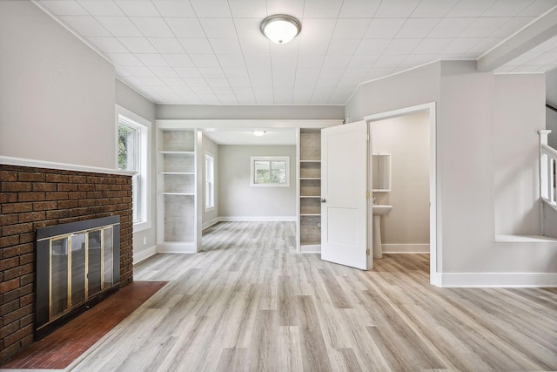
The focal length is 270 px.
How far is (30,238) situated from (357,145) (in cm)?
368

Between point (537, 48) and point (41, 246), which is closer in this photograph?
point (41, 246)

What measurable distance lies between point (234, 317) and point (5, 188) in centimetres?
194

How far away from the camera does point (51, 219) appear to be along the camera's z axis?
2.17 metres

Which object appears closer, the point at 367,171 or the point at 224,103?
the point at 367,171

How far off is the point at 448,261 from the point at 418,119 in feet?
8.79

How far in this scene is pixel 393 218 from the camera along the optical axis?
15.7ft

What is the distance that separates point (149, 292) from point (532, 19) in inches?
181

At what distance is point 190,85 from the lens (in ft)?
13.2

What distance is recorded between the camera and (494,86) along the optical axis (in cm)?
355

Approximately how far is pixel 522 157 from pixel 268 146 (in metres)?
6.75

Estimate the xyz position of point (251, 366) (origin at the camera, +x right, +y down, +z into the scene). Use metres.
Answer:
(-0.17, 1.18, 1.75)

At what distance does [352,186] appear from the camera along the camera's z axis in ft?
13.0

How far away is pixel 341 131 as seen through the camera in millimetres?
4137

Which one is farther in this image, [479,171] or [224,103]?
[224,103]

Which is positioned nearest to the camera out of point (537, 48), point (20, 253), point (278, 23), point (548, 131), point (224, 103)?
point (20, 253)

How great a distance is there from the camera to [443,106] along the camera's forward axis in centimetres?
319

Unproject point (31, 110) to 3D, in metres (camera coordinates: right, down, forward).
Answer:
(-2.04, -0.63, 2.21)

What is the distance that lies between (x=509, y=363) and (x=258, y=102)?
4.46m

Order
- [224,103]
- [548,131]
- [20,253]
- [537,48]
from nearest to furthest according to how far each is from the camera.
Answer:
[20,253] < [537,48] < [548,131] < [224,103]

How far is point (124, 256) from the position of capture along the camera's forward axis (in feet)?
10.4

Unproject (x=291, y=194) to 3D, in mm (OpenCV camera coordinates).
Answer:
(432, 298, 9148)

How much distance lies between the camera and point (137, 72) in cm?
355
